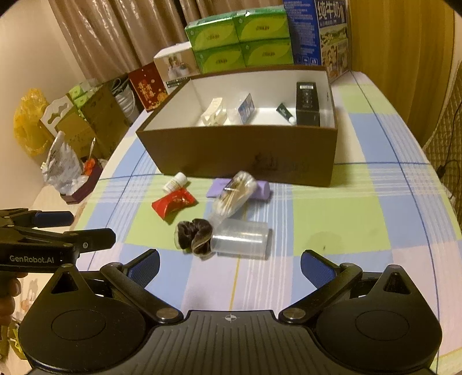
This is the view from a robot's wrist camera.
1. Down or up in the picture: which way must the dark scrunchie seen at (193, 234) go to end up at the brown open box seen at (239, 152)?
up
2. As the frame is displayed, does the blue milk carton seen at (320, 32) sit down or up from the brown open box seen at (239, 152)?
up
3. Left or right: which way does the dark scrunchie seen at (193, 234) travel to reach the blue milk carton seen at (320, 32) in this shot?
right
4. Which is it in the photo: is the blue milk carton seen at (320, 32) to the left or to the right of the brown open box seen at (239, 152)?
right
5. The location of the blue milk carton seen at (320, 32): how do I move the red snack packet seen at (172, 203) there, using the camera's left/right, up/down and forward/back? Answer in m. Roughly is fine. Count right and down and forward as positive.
0.32, -0.43, 0.02
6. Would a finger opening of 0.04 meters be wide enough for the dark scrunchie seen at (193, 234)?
no
